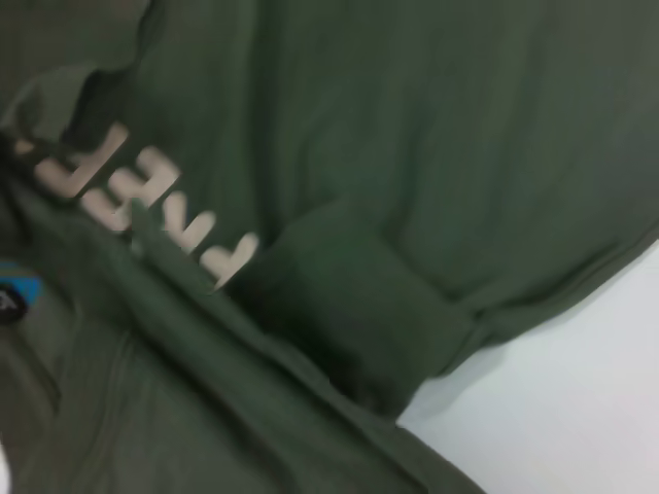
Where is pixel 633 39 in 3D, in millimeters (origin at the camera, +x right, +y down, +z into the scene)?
(184, -130, 389)

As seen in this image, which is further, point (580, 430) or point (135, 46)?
point (135, 46)

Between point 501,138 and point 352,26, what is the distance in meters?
0.122

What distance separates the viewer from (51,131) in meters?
0.390

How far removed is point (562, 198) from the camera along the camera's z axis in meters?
0.351

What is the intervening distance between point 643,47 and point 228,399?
0.323 m

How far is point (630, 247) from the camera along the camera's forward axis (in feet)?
1.110

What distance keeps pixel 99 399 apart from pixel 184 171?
0.141 meters

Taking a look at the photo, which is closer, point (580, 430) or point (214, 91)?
point (580, 430)

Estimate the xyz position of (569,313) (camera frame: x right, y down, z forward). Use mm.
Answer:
(123, 34, 330)

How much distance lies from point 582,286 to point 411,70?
0.536 feet

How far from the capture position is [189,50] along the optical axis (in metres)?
0.411

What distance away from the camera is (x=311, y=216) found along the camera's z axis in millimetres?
353

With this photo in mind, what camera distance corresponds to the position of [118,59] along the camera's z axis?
16.20 inches

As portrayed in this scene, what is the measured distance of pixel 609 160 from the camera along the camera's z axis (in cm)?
35.7

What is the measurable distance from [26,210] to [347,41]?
0.222 m

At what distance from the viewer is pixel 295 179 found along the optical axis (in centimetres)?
36.7

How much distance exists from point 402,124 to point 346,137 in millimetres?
35

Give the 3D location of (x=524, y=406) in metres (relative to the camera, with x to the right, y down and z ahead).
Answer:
(0.094, 0.078, 0.313)

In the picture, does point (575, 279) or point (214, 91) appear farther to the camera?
point (214, 91)

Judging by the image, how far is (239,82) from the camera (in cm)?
39.6
